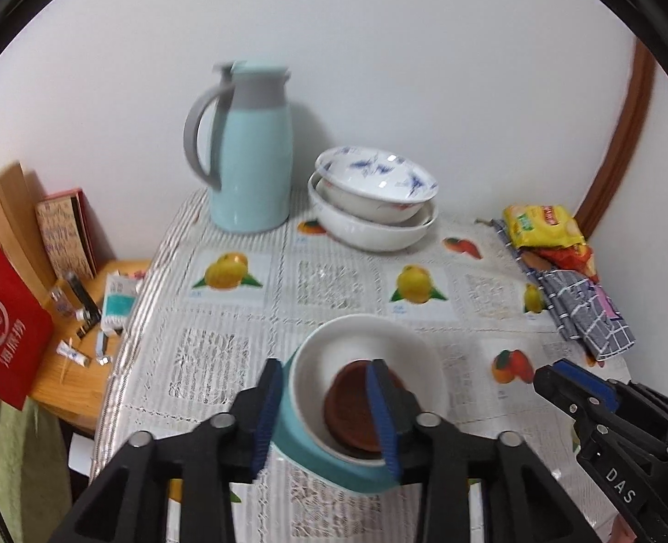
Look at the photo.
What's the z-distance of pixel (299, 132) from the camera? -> 43.3 centimetres
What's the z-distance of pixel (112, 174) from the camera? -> 40.7 centimetres
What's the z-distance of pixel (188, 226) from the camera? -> 38.6 centimetres
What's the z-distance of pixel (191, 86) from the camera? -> 34.0 centimetres
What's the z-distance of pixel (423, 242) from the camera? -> 44.8 centimetres
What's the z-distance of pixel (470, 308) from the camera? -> 36.1 centimetres
